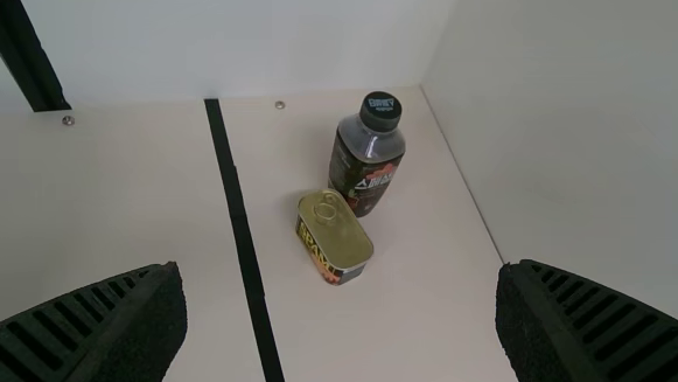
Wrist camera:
Which of the bottle at pixel (369, 143) or the black cap at pixel (382, 108) would a compact lightbox more easily hold for photographing?
the black cap
If you wanted to hide one of these under the other, which would go underneath, the bottle at pixel (369, 143) or the black cap at pixel (382, 108)?
the black cap
